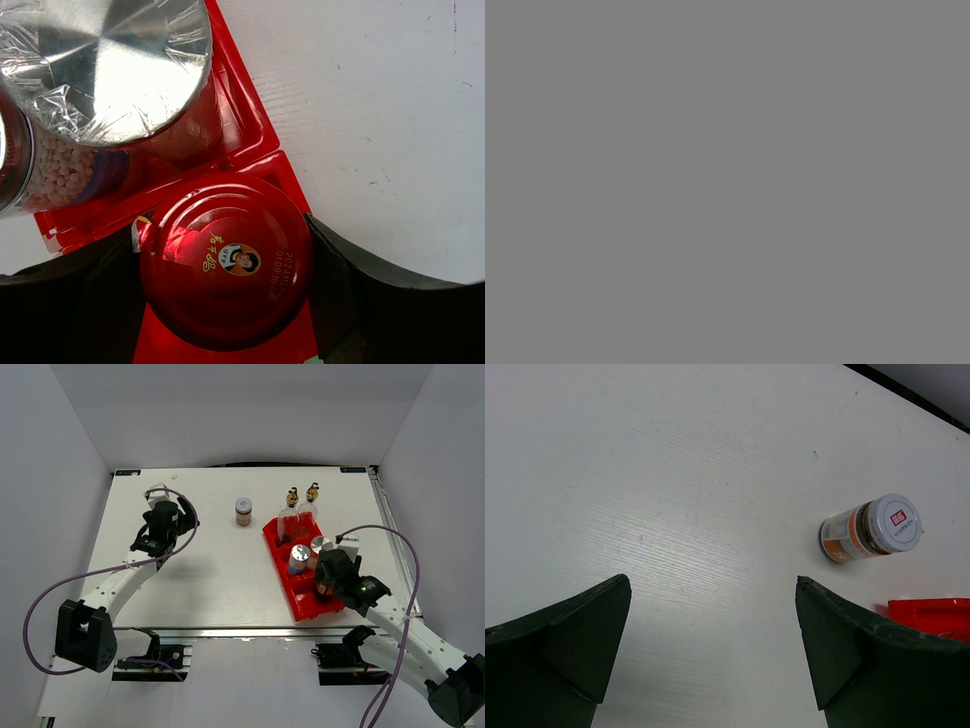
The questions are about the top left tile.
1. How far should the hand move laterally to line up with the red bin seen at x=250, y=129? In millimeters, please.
Right: 11 millimeters.
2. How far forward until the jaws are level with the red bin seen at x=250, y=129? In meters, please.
0.057 meters.
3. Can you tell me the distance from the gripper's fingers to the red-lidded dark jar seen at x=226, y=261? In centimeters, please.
4.8 centimeters.
